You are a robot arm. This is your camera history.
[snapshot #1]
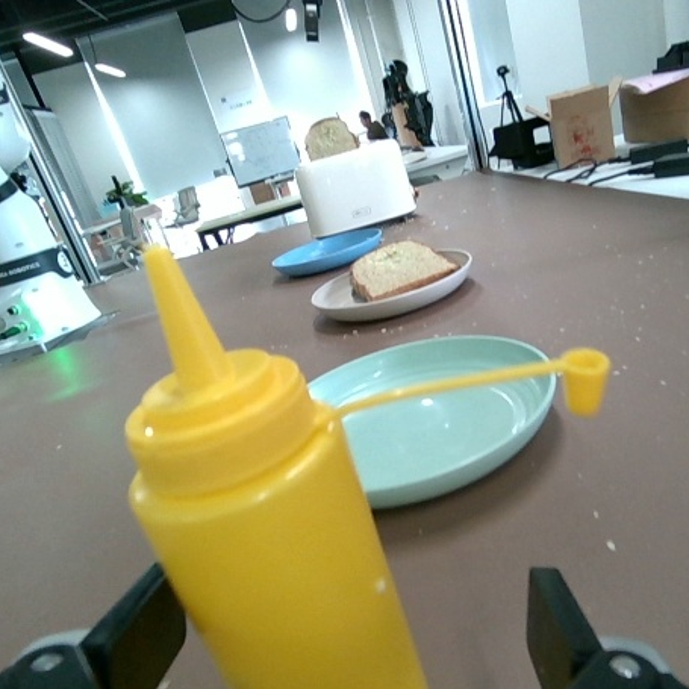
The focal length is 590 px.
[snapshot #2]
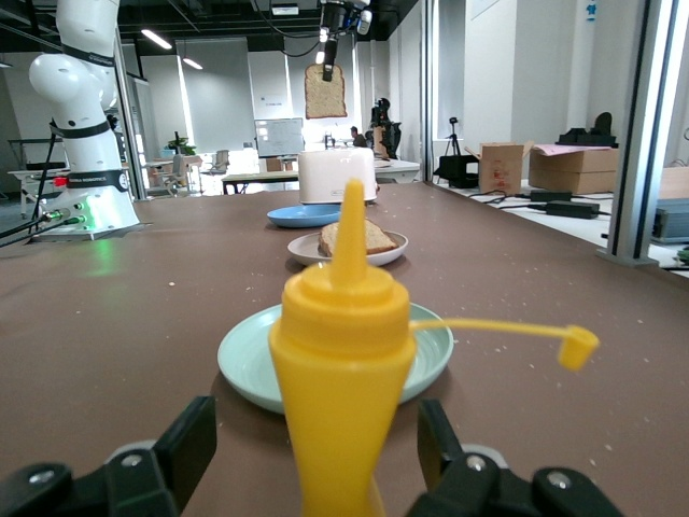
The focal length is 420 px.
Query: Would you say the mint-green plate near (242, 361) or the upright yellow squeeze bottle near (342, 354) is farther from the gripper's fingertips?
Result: mint-green plate
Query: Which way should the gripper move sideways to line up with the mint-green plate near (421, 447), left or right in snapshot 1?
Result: right
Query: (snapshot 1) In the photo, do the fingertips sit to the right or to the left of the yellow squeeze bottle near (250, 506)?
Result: right
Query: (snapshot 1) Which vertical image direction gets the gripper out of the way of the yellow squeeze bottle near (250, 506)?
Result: down
